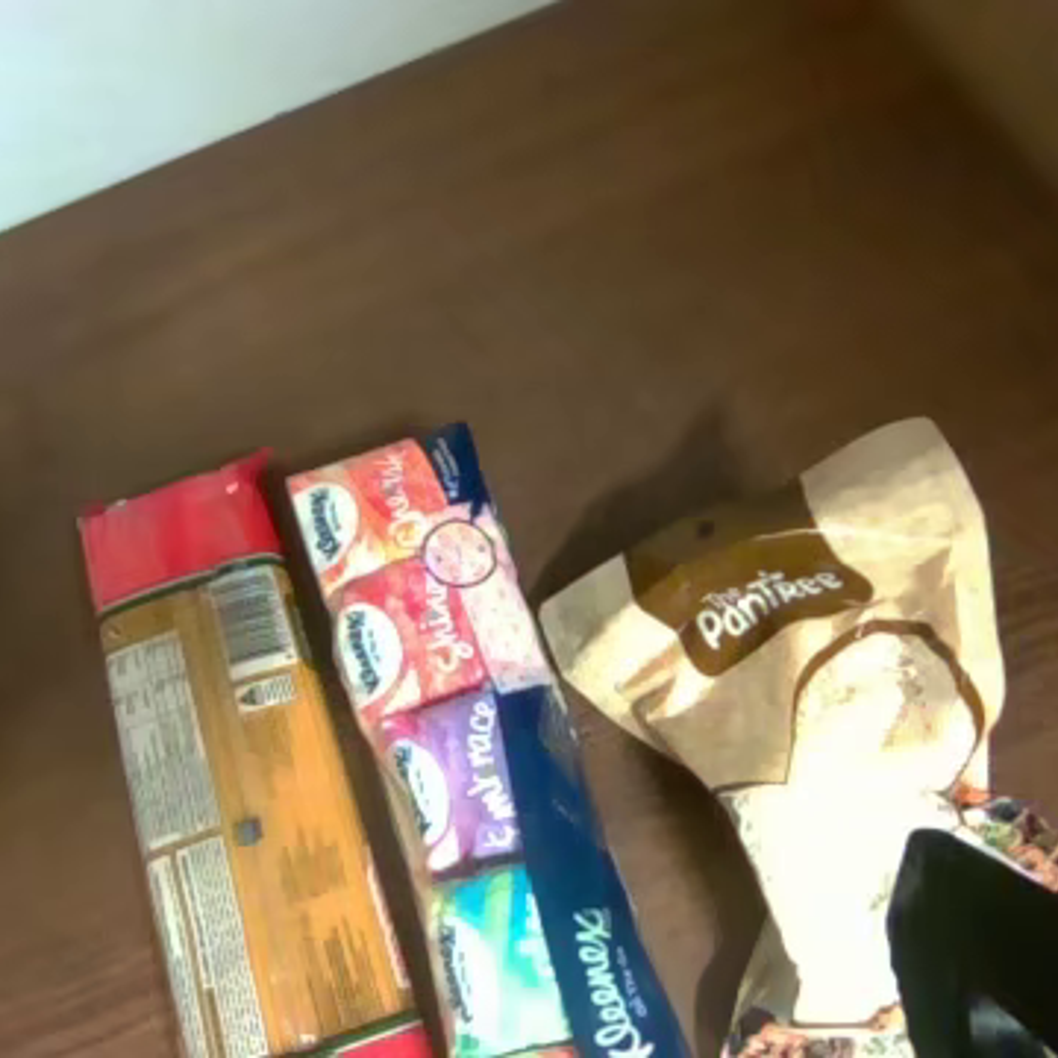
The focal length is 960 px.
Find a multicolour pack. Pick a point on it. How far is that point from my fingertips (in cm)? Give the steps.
Where the fingertips would meet: at (421, 876), depth ≈ 9.5 cm
Multicolour pack: at (539, 956), depth ≈ 28.2 cm
Forward = object depth − fingertip depth = 28.2 − 9.5 = 18.7 cm
Right of the fingertips ≈ 3.5 cm
Down from the fingertips ≈ 9.3 cm
Total distance = √(forward² + right² + down²) = √(18.7² + 3.5² + 9.3²) = 21.2 cm
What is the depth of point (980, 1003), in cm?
8.0
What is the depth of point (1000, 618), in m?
0.36
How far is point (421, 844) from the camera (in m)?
0.31
